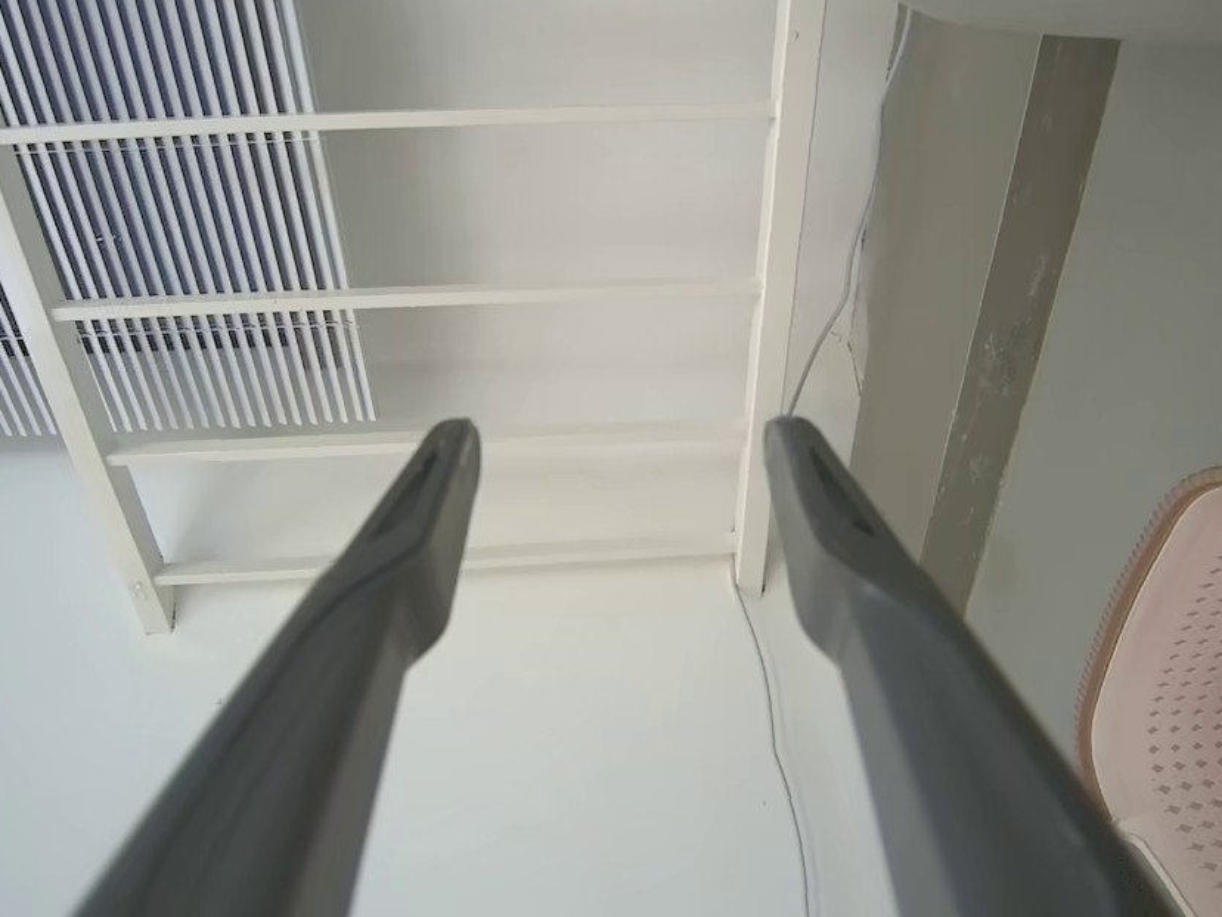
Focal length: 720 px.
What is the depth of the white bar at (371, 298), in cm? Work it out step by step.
Actual size ~ 79.7 cm
Edges: (50, 310), (755, 284)
Size in pixels = sqrt((755 - 50)**2 + (310 - 284)**2) = 705 px
Distance = focal length * actual size / size in pixels = 720 * 79.7 / 705 = 81.4 cm
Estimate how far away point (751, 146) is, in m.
0.984
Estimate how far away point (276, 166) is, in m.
0.780
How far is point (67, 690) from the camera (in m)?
0.943
